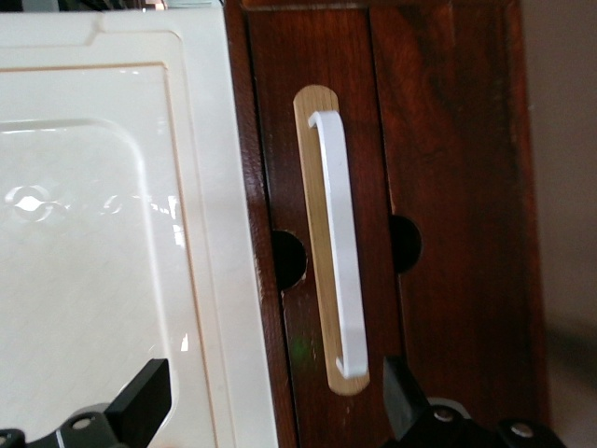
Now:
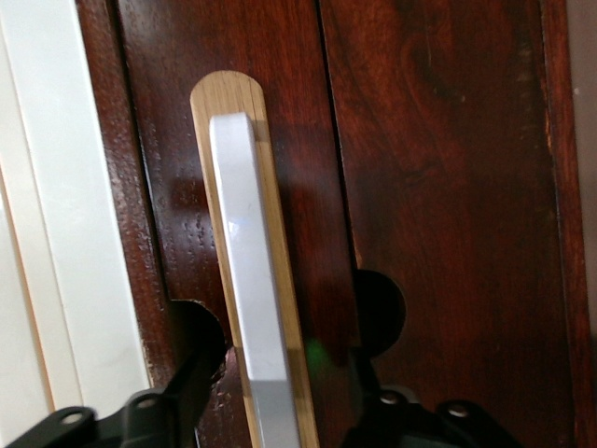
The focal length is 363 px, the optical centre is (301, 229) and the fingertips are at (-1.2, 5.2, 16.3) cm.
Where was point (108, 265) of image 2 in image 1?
[236, 204]
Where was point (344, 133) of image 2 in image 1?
[386, 127]
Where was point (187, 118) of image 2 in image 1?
[290, 113]
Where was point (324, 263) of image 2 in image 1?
[371, 210]
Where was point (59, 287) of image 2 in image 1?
[204, 217]
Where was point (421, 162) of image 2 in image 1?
[433, 148]
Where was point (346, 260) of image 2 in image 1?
[385, 209]
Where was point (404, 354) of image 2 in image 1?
[420, 273]
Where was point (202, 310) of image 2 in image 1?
[293, 238]
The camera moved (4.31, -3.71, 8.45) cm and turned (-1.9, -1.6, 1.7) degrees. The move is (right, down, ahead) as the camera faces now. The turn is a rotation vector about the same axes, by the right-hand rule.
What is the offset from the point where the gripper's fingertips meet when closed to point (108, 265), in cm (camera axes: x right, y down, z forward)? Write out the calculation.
Match in image 1: (236, 204)
Lens distortion: small
Corrected for the turn = (236, 204) rotated by (1.9, 1.6, -1.7) degrees = (245, 194)
Shift in x = 245 − 108 = 137 px
Pixels from centre = 245 − 301 = -56 px
Depth = (focal length × move right − pixels from centre × move ahead) ÷ shift = (363 × 4.31 − (-56) × 8.45) ÷ 137 = (1564.53 − (-473.2)) ÷ 137 = 2037.73 ÷ 137 = 14.9 cm
Right of the camera = (x − centre x) × depth ÷ focal length = (108 − 301) × 14.9 ÷ 363 = -7.9 cm
Down from the camera = (y − centre y) × depth ÷ focal length = (265 − 229) × 14.9 ÷ 363 = 1.5 cm
From the fingertips = (right, down, depth) − fingertips = (-7.9, 1.5, 14.9) − (-1.2, 5.2, 16.3) = (-6.7, -3.7, -1.4) cm
If I closed now, would that point be between the fingertips? no
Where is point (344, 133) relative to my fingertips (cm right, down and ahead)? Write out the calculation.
Match in image 1: (386, 127)
Lens distortion: small
Corrected for the turn = (386, 127) rotated by (1.9, 1.6, -1.7) degrees = (394, 110)
Shift in x = 394 − 344 = 50 px
Pixels from centre = 394 − 301 = 93 px
Depth = (focal length × move right − pixels from centre × move ahead) ÷ shift = (363 × 4.31 − 93 × 8.45) ÷ 50 = (1564.53 − 785.85) ÷ 50 = 778.68 ÷ 50 = 15.6 cm
Right of the camera = (x − centre x) × depth ÷ focal length = (344 − 301) × 15.6 ÷ 363 = 1.8 cm
Down from the camera = (y − centre y) × depth ÷ focal length = (133 − 229) × 15.6 ÷ 363 = -4.1 cm
From the fingertips = (right, down, depth) − fingertips = (1.8, -4.1, 15.6) − (-1.2, 5.2, 16.3) = (3.0, -9.3, -0.7) cm
If I closed now, would that point be between the fingertips? no
